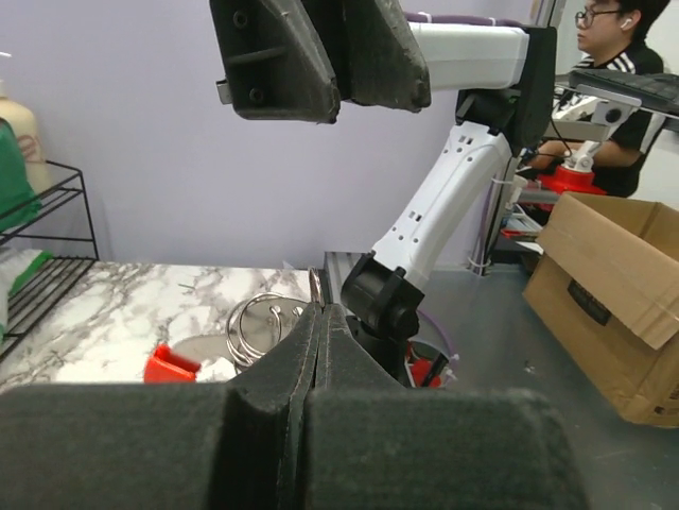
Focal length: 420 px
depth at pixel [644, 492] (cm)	42.6
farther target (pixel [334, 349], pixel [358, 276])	pixel [358, 276]
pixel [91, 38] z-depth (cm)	59.0
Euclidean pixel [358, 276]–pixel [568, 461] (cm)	44.6
